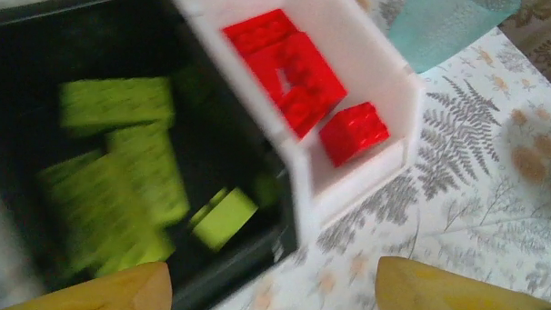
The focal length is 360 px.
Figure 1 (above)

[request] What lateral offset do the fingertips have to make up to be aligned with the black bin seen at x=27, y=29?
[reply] Left: 12.4 centimeters.
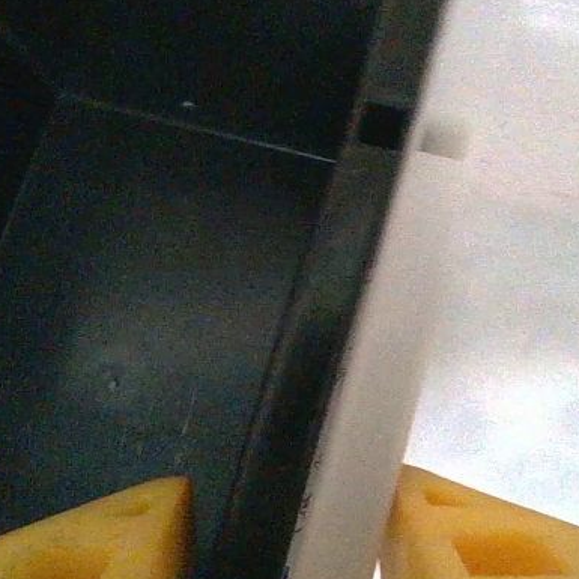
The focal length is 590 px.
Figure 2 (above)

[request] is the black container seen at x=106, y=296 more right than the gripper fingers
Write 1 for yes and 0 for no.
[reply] 0
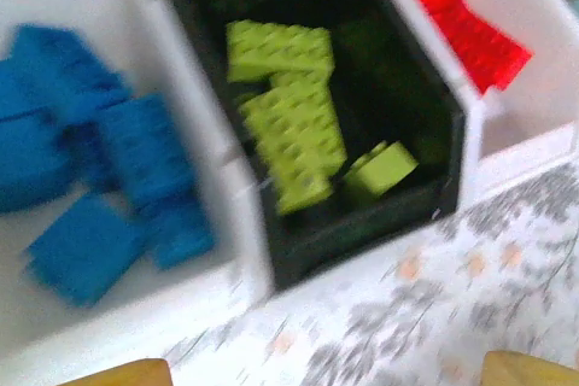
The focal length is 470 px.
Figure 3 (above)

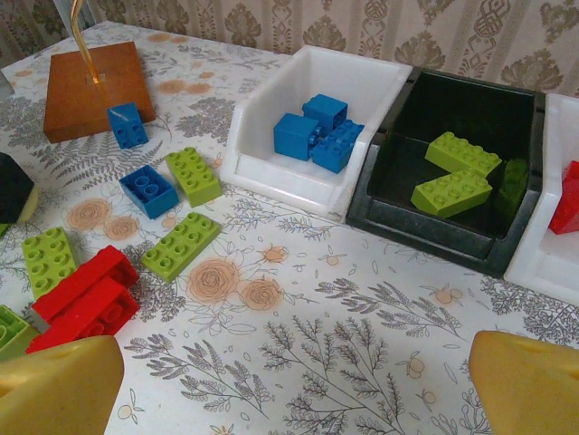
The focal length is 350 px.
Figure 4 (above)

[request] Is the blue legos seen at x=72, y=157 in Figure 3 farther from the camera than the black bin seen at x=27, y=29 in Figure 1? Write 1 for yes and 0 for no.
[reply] 1
